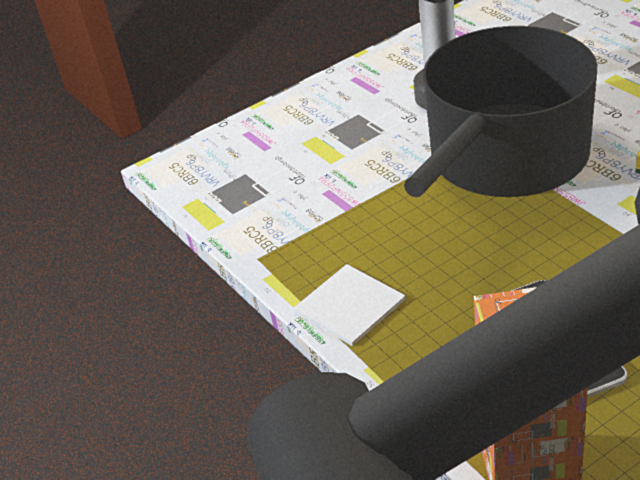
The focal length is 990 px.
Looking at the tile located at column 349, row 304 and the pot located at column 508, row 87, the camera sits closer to the tile.
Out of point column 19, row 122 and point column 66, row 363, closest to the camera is point column 66, row 363.
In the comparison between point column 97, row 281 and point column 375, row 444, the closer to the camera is point column 375, row 444.
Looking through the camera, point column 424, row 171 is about 3 feet away.
